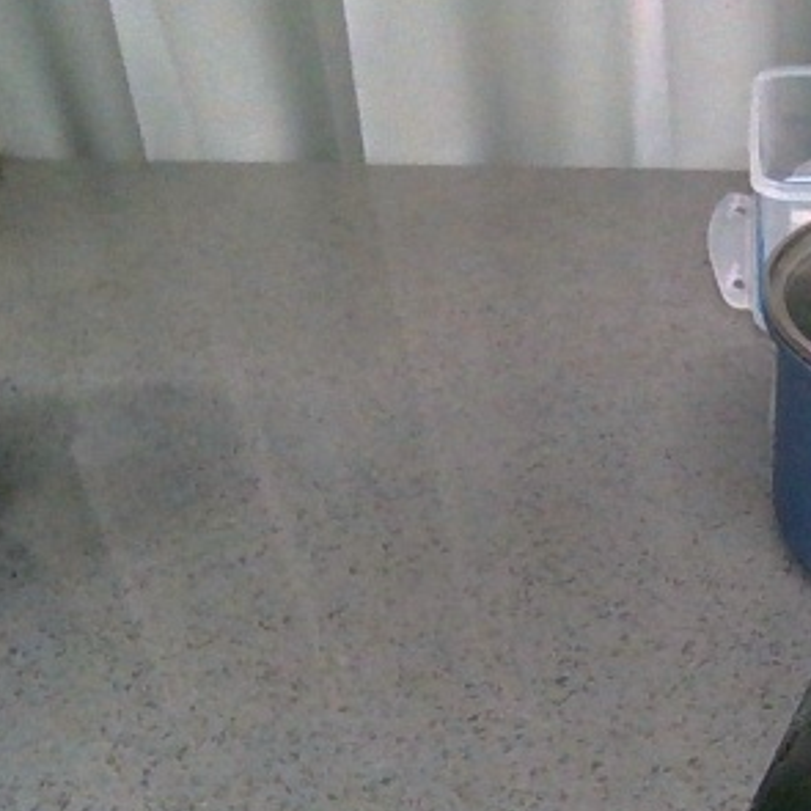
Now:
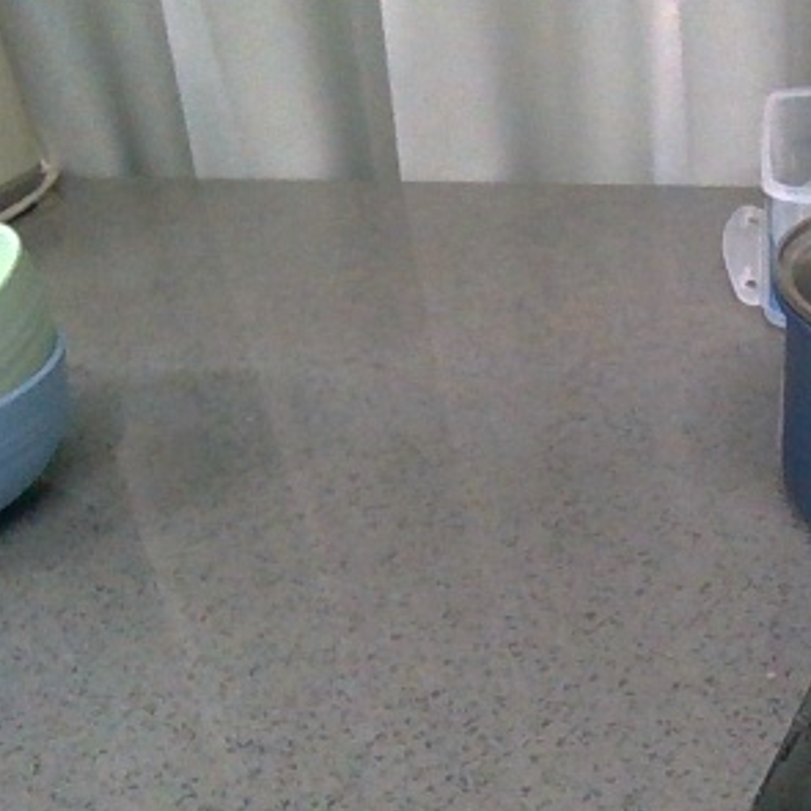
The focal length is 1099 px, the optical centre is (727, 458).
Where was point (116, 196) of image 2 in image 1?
[58, 181]
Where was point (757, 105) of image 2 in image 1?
[745, 83]
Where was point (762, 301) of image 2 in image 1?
[751, 304]
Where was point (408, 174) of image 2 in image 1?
[372, 155]
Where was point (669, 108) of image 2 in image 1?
[650, 86]
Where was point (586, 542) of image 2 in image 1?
[557, 591]
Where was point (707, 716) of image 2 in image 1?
[690, 807]
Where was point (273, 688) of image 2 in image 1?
[203, 774]
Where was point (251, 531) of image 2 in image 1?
[186, 579]
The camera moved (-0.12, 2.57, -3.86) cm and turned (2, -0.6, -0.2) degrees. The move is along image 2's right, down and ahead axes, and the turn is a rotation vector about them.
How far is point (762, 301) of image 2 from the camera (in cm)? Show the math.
Match in image 1: (751, 304)
Lens distortion: small
Corrected for the turn = (751, 304) rotated by (-2, 0.6, 0.2) degrees = (763, 343)
Parallax in y = 343 - 301 = 42 px
Pixels from centre = 343 - 458 = -115 px
Depth = (focal length · move down - pixels from centre · move ahead) / parallax = (1099 · 2.57 - (-115) · (-3.86)) / 42 = (2824.43 - 443.9) / 42 = 2380.53 / 42 = 56.7 cm
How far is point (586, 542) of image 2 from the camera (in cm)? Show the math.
Match in image 1: (557, 591)
Lens distortion: small
Corrected for the turn = (557, 591) rotated by (-2, 0.6, 0.2) degrees = (567, 629)
Parallax in y = 629 - 542 = 87 px
Pixels from centre = 629 - 458 = 171 px
Depth = (focal length · move down - pixels from centre · move ahead) / parallax = (1099 · 2.57 - 171 · (-3.86)) / 87 = (2824.43 - (-660.06)) / 87 = 3484.49 / 87 = 40.1 cm
